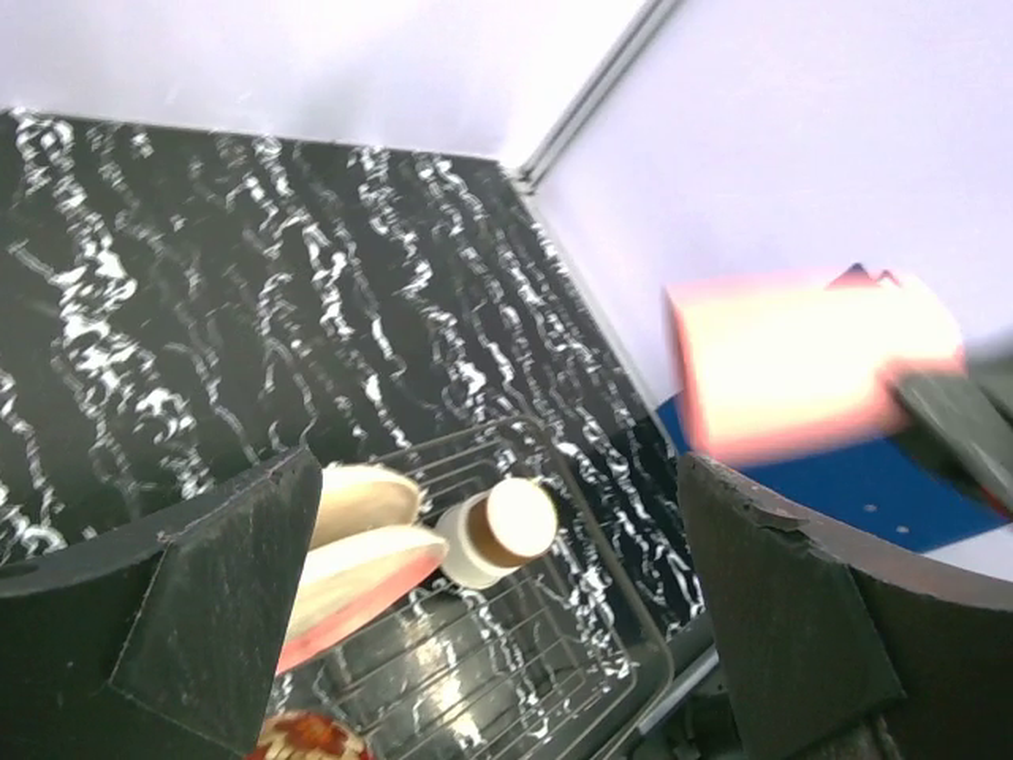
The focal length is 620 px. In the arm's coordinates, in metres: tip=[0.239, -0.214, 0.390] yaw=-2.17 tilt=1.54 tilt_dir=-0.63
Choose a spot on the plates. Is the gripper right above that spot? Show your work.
Plates: at (356, 545)
Spot straight below the gripper: (200, 713)
Gap right in the picture ≈ 0.021 m
Gap up in the picture ≈ 0.046 m
Picture right, in the arm's axes = (cos(yaw), sin(yaw)) = (cos(-2.17), sin(-2.17)) = (-0.564, -0.826)
Picture up, in the arm's axes = (-sin(yaw), cos(yaw)) = (0.826, -0.564)
Move = gap right × picture right + gap up × picture up = 0.021 × (-0.564, -0.826) + 0.046 × (0.826, -0.564) = (0.026, -0.043) m
Target = tip + move = (0.239, -0.214) + (0.026, -0.043) = (0.265, -0.257) m
Length of the move = √(0.026² + (-0.043)²) = 0.050 m
Lined up (within 0.02 m)? 0.050 ≥ 0.02, so no
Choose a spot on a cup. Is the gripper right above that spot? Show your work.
Cup: at (499, 532)
Spot straight below the gripper: (200, 713)
Gap right in the picture ≈ 0.162 m
Gap up in the picture ≈ 0.125 m
Picture right, in the arm's axes = (cos(yaw), sin(yaw)) = (cos(-2.17), sin(-2.17)) = (-0.564, -0.826)
Picture up, in the arm's axes = (-sin(yaw), cos(yaw)) = (0.826, -0.564)
Move = gap right × picture right + gap up × picture up = 0.162 × (-0.564, -0.826) + 0.125 × (0.826, -0.564) = (0.012, -0.204) m
Target = tip + move = (0.239, -0.214) + (0.012, -0.204) = (0.251, -0.418) m
Length of the move = √(0.012² + (-0.204)²) = 0.204 m
Lined up (within 0.02 m)? 0.204 ≥ 0.02, so no
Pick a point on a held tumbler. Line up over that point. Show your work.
Held tumbler: at (808, 364)
Spot straight below the gripper: (200, 713)
Gap right in the picture ≈ 0.136 m
Gap up in the picture ≈ 0.082 m
Picture right, in the arm's axes = (cos(yaw), sin(yaw)) = (cos(-2.17), sin(-2.17)) = (-0.564, -0.826)
Picture up, in the arm's axes = (-sin(yaw), cos(yaw)) = (0.826, -0.564)
Move = gap right × picture right + gap up × picture up = 0.136 × (-0.564, -0.826) + 0.082 × (0.826, -0.564) = (-0.009, -0.159) m
Target = tip + move = (0.239, -0.214) + (-0.009, -0.159) = (0.230, -0.373) m
Length of the move = √((-0.009)² + (-0.159)²) = 0.159 m
Lined up before the move (within 0.02 m)? 0.159 ≥ 0.02, so no
